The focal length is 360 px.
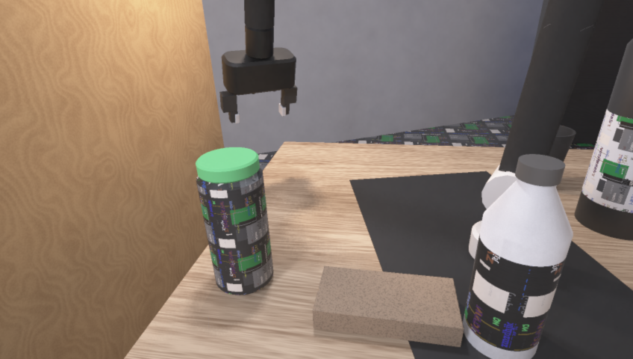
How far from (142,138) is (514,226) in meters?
0.550

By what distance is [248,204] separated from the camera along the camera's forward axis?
0.356 metres

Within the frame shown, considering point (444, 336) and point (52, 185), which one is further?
point (52, 185)

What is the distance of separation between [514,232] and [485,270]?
0.150ft

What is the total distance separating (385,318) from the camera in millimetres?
333

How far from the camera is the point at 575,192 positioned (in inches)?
23.16

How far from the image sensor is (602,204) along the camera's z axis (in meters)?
0.473

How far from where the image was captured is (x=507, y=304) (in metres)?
0.291

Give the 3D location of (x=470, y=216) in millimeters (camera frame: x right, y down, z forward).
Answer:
(225, 54, 531)

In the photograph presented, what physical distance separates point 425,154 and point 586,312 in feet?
1.435

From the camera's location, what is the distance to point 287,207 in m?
0.577

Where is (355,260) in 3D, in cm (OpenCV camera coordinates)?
(4.9, 10.1, 45.1)

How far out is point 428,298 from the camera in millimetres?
353

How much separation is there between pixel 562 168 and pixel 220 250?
1.006 feet

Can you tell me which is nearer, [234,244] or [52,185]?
[234,244]

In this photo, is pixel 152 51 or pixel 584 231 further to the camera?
pixel 152 51

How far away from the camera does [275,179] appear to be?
67.4 cm
